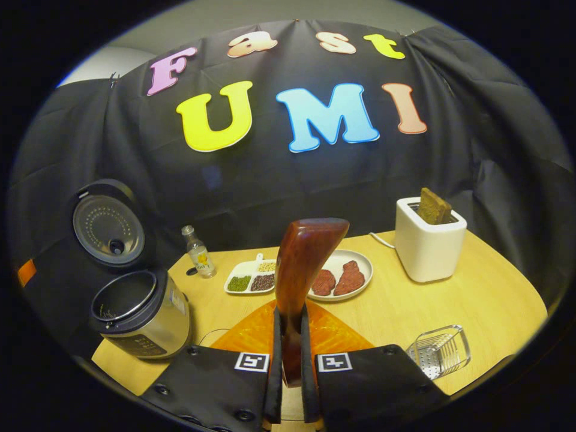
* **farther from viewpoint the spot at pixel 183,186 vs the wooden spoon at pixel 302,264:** spot at pixel 183,186
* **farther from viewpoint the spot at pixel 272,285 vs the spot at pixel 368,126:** spot at pixel 368,126
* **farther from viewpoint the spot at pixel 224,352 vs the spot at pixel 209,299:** spot at pixel 209,299
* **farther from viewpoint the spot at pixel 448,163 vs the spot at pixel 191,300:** spot at pixel 448,163
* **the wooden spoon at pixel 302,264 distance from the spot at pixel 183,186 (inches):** 31.5
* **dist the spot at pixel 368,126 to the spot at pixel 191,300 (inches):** 38.2
